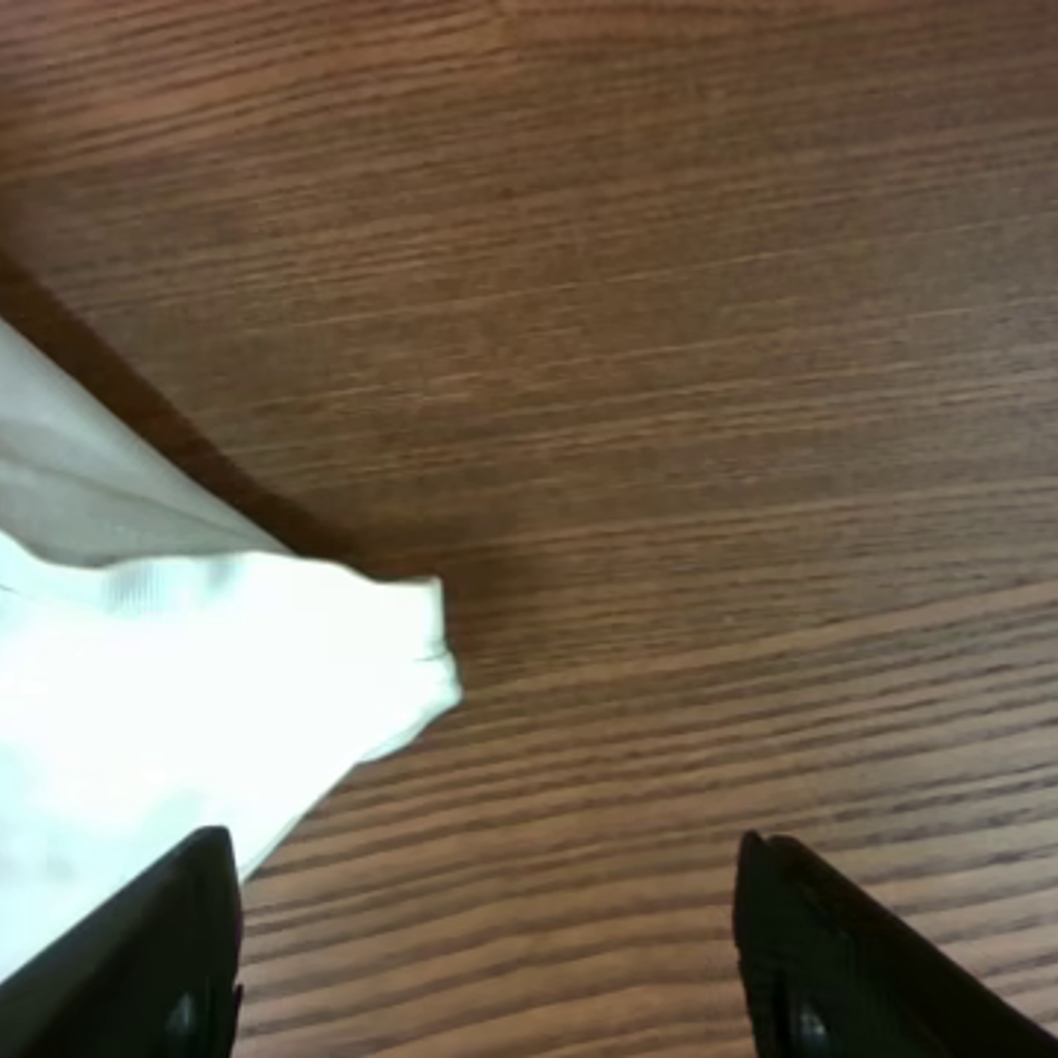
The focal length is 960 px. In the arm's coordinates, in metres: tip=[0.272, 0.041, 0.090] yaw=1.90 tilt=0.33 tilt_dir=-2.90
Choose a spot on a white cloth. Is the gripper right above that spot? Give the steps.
White cloth: pixel (42, 674)
Spot straight below the gripper: (495, 648)
Offset right in the image ≈ -0.085 m
Offset up in the image ≈ -0.001 m
Image right, in the arm's axes = (cos(yaw), sin(yaw)) = (cos(1.90), sin(1.90)) = (-0.323, 0.946)
Image up, in the arm's axes = (-sin(yaw), cos(yaw)) = (-0.946, -0.323)
Move = offset right × image right + offset up × image up = -0.085 × (-0.323, 0.946) + (-0.001) × (-0.946, -0.323) = (0.028, -0.080) m
Target = tip + move = (0.272, 0.041) + (0.028, -0.080) = (0.300, -0.039) m
Length of the move = √(0.028² + (-0.080)²) = 0.085 m
Lined up (within 0.02 m)? 0.085 ≥ 0.02, so no
